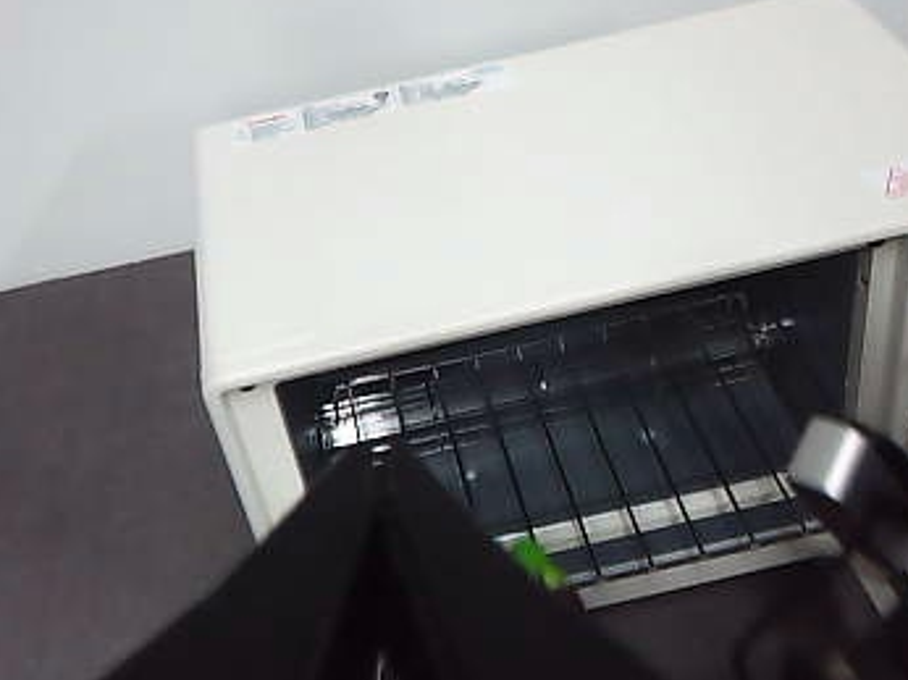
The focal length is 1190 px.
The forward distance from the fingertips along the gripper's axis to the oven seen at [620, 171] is 416 millimeters.
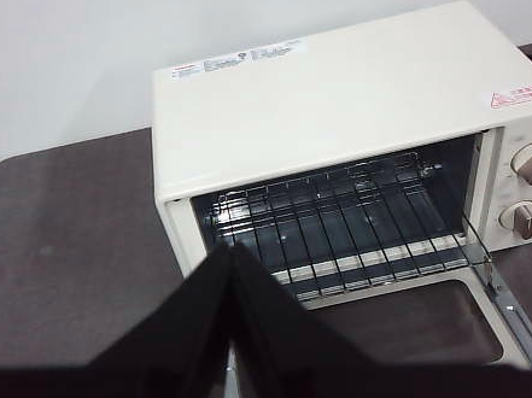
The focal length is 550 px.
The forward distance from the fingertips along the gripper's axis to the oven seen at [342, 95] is 396 millimeters.
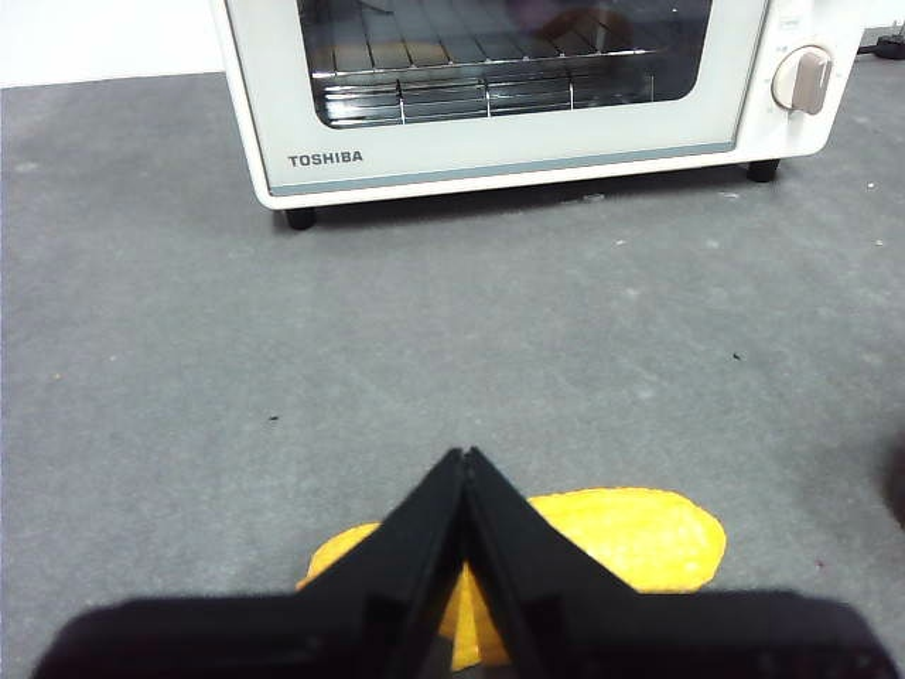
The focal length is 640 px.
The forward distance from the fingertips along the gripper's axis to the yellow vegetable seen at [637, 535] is 57 millimeters.
